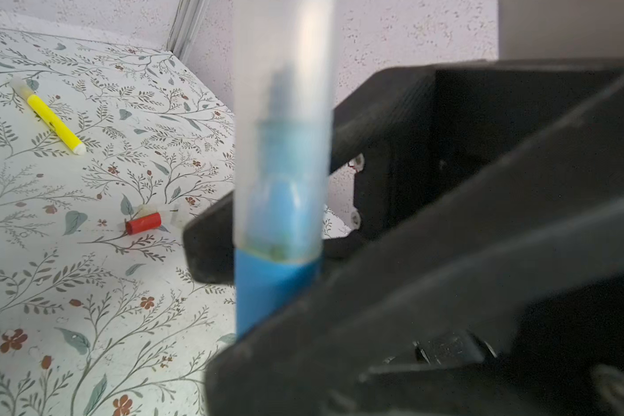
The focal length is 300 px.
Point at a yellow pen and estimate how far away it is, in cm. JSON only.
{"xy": [17, 83], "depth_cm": 39.4}
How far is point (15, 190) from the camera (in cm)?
30.9
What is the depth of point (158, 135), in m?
0.50
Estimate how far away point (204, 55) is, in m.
0.76
